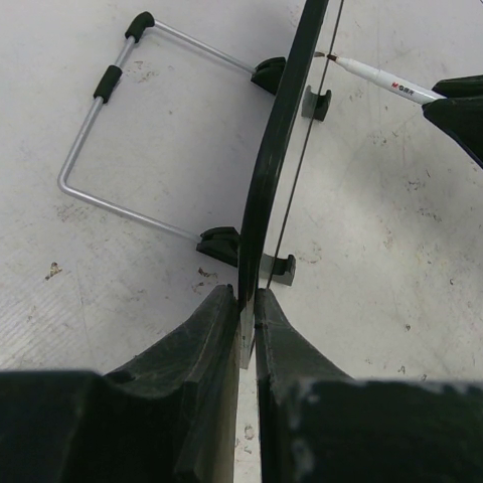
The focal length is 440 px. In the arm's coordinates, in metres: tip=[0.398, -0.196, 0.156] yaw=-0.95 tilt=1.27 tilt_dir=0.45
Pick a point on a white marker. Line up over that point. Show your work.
White marker: pixel (394, 85)
Where the gripper would land: (145, 342)
Offset right in the image ~ 0.119 m
Offset up in the image ~ 0.160 m
Image right, in the arm's axes = (cos(yaw), sin(yaw)) = (cos(-0.95), sin(-0.95)) = (0.582, -0.813)
Image up, in the arm's axes = (-sin(yaw), cos(yaw)) = (0.813, 0.582)
Move = offset right * image right + offset up * image up = 0.119 * (0.582, -0.813) + 0.160 * (0.813, 0.582) = (0.199, -0.004) m
New position = tip + move = (0.398, -0.196) + (0.199, -0.004) = (0.597, -0.200) m
Distance to move = sqrt(0.199**2 + (-0.004)**2) = 0.199 m
Lined up already (within 0.02 m)? 0.199 >= 0.02, so no
